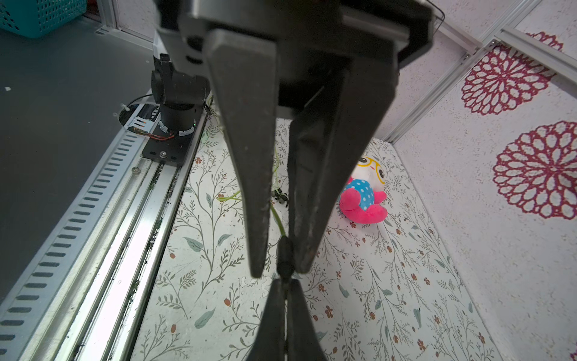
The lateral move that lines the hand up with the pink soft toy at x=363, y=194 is 179 mm right.
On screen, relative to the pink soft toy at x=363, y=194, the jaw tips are lower.
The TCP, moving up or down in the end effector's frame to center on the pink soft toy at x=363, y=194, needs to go 160 mm down.
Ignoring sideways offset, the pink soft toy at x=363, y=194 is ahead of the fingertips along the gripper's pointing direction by 347 mm.
